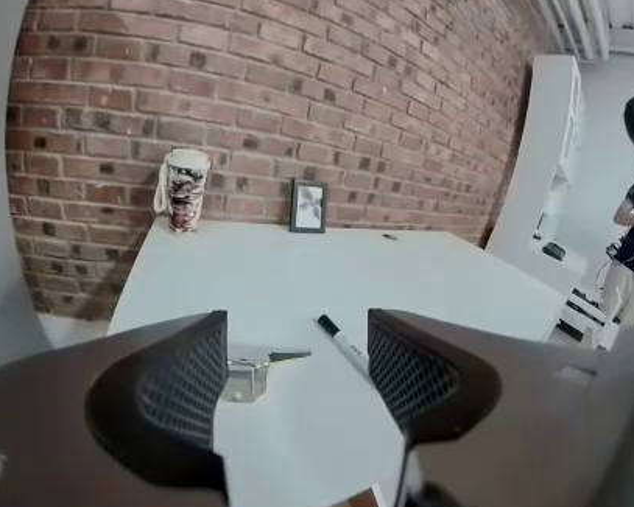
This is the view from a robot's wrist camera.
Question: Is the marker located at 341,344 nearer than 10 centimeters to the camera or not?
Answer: no

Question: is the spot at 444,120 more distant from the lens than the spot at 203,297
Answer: yes

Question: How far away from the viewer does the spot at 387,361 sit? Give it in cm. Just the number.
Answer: 8.3

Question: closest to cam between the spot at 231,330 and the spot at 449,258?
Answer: spot at 231,330

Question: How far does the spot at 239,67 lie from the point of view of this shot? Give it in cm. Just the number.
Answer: 41.9

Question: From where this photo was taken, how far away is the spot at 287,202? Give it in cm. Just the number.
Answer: 66.2

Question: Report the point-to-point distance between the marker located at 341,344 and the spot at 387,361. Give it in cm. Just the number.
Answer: 26.2

